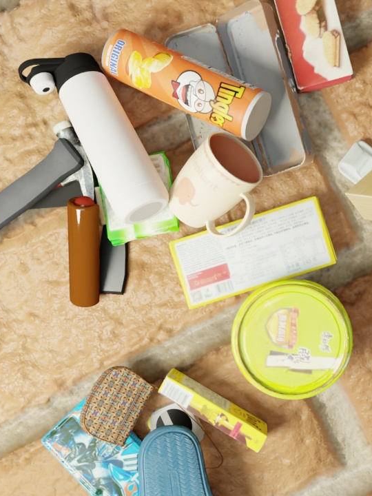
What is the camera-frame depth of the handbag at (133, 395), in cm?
82.0
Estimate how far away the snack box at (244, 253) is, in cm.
82.0
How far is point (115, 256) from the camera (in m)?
0.84
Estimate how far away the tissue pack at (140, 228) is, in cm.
81.8
